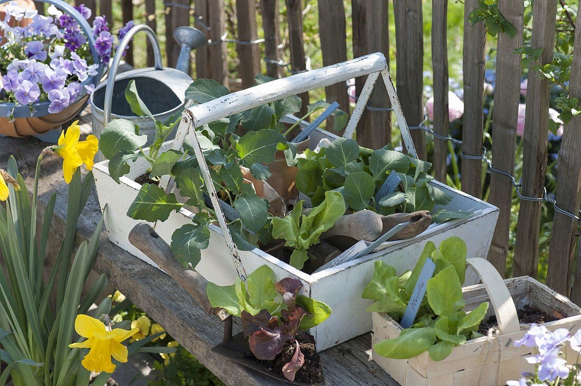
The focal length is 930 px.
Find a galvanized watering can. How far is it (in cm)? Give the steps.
Position in the image: (146, 84)
Edge pixels: (93, 131), (202, 34)
Size in the image = sqrt((202 - 93)^2 + (131 - 34)^2) = 146 px
True size ≈ 22.9 cm
Distance = focal length * true size / size in the image = 930 * 22.9 / 146 = 145.9 cm
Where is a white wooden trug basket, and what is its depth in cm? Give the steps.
Position in the image: (244, 261)
Edge pixels: (93, 169), (488, 238)
Size in the image = sqrt((488 - 93)^2 + (238 - 169)^2) = 401 px
True size ≈ 47.3 cm
Distance = focal length * true size / size in the image = 930 * 47.3 / 401 = 109.7 cm
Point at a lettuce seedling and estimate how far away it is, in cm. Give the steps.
Position in the image: (434, 306)
Edge pixels: (406, 357), (452, 237)
Size in the image = sqrt((452 - 406)^2 + (357 - 237)^2) = 129 px
True size ≈ 13.5 cm
Distance = focal length * true size / size in the image = 930 * 13.5 / 129 = 97.3 cm
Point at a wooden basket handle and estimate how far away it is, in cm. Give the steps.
Position in the image: (497, 295)
Edge pixels: (478, 258), (515, 332)
Size in the image = sqrt((515 - 478)^2 + (332 - 258)^2) = 83 px
True size ≈ 8.7 cm
Distance = focal length * true size / size in the image = 930 * 8.7 / 83 = 97.5 cm
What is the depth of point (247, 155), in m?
1.106
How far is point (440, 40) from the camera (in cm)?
132.3
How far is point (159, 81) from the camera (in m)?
1.444
